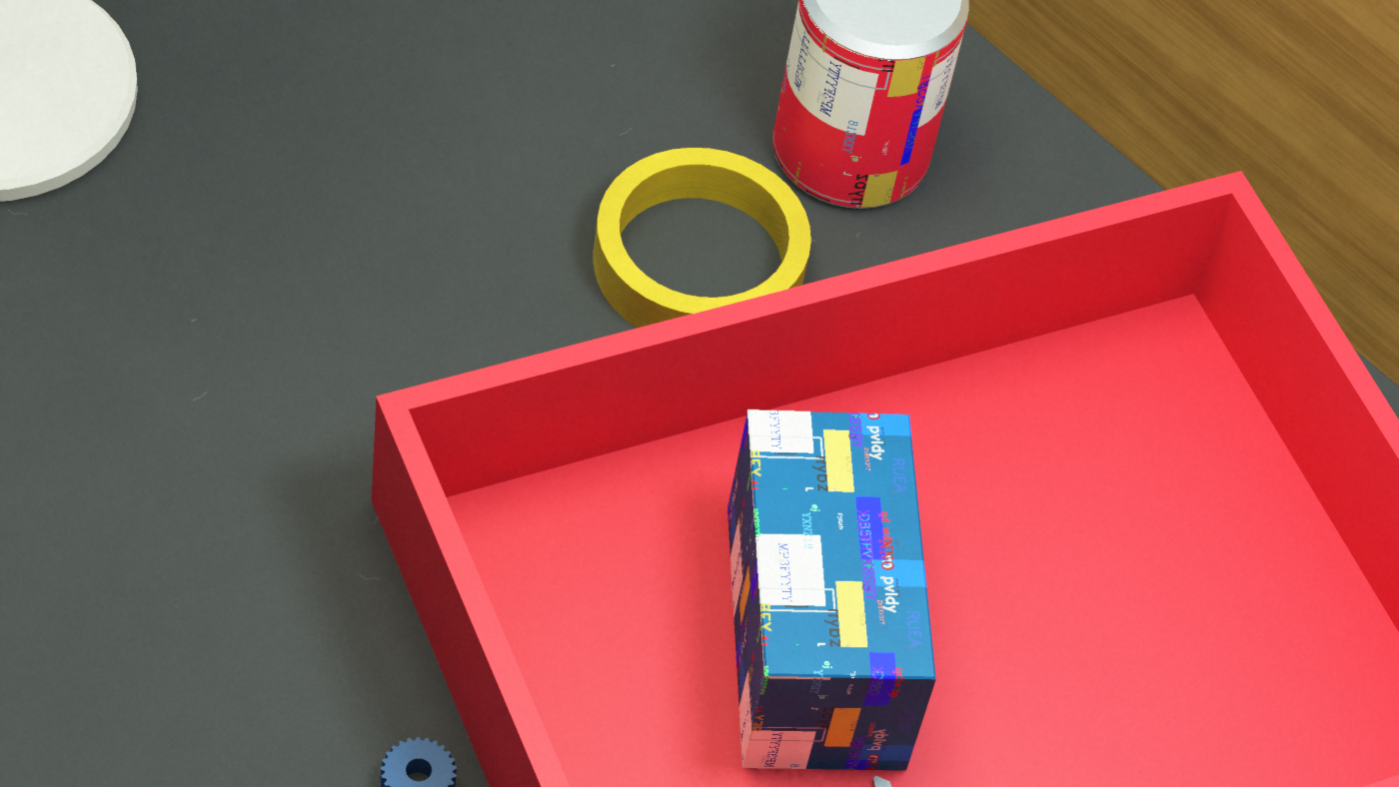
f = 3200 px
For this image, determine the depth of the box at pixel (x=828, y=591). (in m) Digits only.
1.25
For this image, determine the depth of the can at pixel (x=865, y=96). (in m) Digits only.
1.40
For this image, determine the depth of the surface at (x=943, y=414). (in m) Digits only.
1.40
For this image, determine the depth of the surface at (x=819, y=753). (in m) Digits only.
1.28
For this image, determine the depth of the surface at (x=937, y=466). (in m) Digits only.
1.38
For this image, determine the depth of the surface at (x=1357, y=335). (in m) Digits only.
1.90
